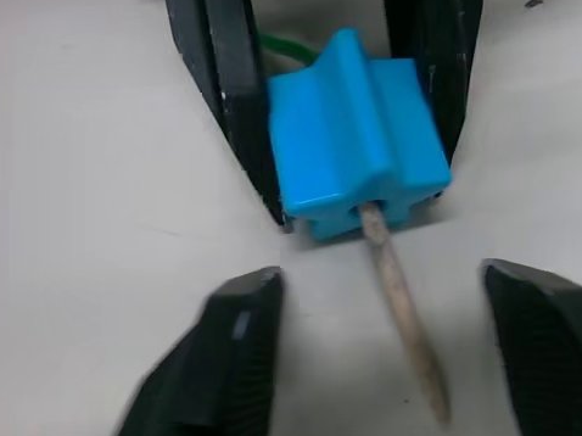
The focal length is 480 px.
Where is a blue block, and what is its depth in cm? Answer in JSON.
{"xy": [356, 139], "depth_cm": 8.4}
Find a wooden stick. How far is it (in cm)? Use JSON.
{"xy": [375, 229], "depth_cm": 9.6}
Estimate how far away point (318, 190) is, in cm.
8.7
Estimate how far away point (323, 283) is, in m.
0.105
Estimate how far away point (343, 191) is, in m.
0.087
